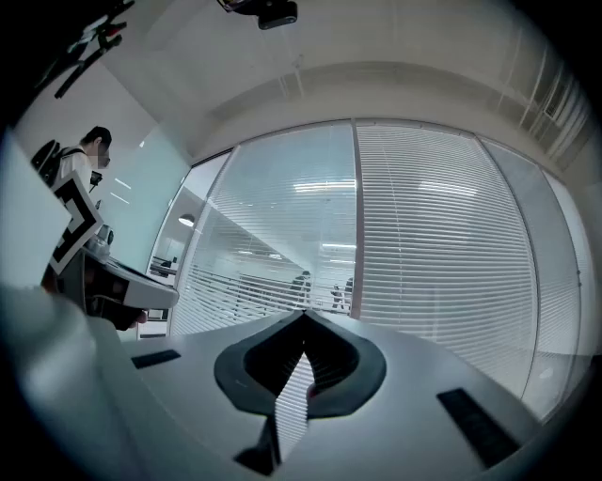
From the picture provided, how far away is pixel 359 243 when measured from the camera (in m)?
0.510

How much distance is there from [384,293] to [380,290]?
0.053ft

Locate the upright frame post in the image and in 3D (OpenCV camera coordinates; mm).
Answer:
[359,216], at (237, -92, 553)

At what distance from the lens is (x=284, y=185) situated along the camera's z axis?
2.519 ft

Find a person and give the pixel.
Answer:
(79, 154)

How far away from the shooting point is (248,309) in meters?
0.557

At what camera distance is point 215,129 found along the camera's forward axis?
1318 millimetres

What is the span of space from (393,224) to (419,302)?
30.6cm

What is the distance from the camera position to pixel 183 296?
2.302 feet

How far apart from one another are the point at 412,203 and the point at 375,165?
0.272 meters

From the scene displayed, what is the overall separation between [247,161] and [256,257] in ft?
2.723

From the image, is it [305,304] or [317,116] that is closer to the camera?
[305,304]

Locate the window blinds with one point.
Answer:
[441, 254]

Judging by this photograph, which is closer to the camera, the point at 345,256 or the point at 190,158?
the point at 345,256

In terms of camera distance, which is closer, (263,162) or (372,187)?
(372,187)

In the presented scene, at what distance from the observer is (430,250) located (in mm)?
420

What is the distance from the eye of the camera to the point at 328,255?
1.792 feet

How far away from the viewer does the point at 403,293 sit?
402 mm

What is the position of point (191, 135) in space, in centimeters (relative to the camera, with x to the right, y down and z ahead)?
(-148.9, -139.6, 136.8)

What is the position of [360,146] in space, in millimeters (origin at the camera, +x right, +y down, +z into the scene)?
(347, -549, 715)
